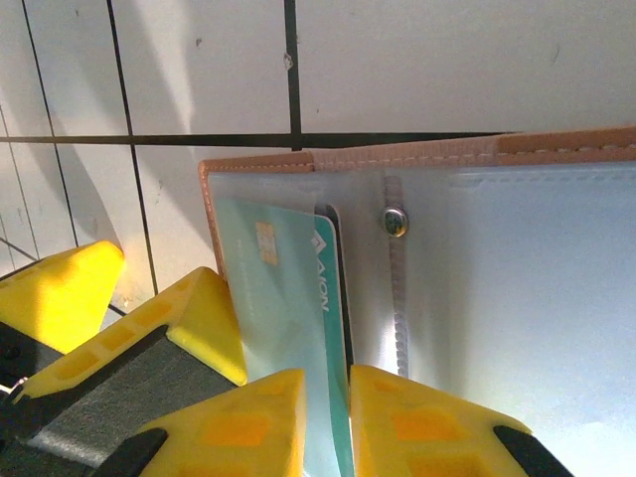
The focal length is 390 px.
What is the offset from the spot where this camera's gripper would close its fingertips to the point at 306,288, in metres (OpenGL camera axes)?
(-0.005, 0.023, -0.008)

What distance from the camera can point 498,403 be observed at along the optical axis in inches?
3.34

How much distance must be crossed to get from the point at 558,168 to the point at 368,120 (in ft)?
0.143

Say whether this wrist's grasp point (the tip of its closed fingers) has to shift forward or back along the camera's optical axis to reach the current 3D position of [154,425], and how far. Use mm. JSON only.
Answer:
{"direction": "back", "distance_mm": 28}

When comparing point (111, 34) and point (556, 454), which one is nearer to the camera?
point (556, 454)

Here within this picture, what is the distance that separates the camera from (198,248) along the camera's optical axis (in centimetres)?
15.9

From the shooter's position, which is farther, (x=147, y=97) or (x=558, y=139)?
(x=147, y=97)

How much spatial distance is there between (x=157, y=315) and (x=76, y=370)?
2.4 centimetres

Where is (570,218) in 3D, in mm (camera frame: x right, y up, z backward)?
(43, 4, -67)

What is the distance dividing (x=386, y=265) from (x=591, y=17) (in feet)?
0.192

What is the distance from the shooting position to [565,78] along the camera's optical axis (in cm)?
6.7

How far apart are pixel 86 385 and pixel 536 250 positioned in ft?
0.338

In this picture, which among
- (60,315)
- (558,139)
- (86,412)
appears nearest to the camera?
(558,139)

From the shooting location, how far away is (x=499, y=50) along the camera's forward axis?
0.239 feet

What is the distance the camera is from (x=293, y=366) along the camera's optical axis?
0.368 ft

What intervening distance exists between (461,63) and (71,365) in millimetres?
120

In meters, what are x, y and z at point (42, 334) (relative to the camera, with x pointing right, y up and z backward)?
(-0.133, -0.044, -0.188)

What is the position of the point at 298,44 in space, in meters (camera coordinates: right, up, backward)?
(-0.005, 0.052, -0.102)

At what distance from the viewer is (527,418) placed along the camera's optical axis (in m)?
0.082

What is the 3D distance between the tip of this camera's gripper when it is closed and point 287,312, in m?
0.024

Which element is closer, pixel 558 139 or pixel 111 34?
pixel 558 139

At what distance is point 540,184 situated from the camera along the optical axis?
0.226 ft

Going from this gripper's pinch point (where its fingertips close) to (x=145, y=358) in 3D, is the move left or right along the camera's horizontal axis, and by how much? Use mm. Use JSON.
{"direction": "left", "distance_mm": 46}

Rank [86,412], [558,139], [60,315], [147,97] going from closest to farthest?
[558,139] < [86,412] < [147,97] < [60,315]

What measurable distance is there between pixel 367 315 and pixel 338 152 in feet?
0.136

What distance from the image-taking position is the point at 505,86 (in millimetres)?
74

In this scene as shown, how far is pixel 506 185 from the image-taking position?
0.237 ft
